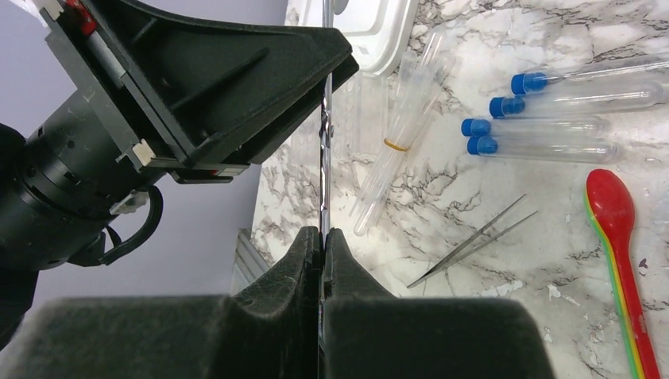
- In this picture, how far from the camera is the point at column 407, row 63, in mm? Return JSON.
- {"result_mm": 309}
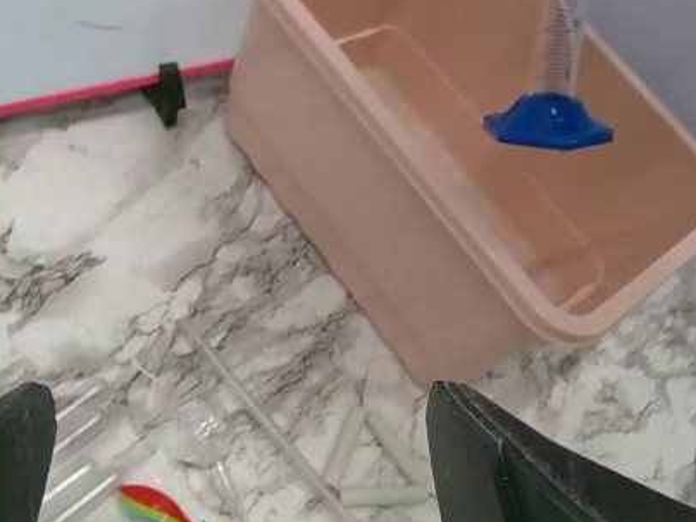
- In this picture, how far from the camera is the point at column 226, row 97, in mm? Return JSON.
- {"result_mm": 548}
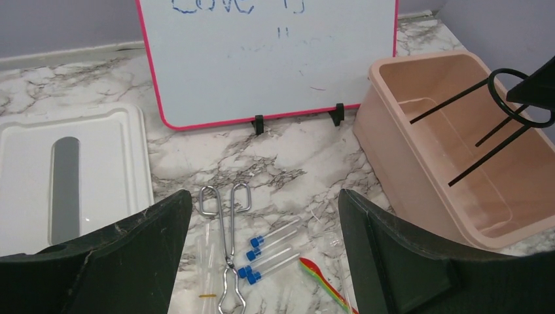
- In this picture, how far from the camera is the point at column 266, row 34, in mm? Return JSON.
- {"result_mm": 445}
